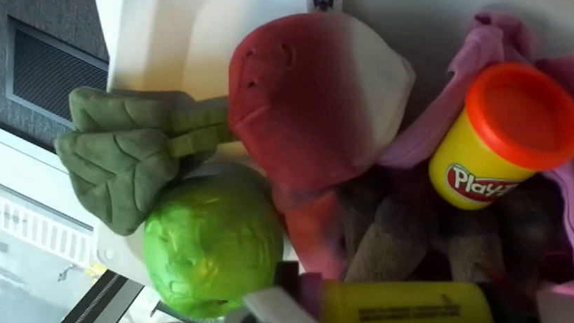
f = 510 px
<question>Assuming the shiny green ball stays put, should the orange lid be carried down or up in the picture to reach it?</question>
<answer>Down</answer>
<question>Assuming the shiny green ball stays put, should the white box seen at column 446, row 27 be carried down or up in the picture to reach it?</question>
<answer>Down</answer>
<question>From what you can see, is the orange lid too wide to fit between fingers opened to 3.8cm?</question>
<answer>Yes</answer>
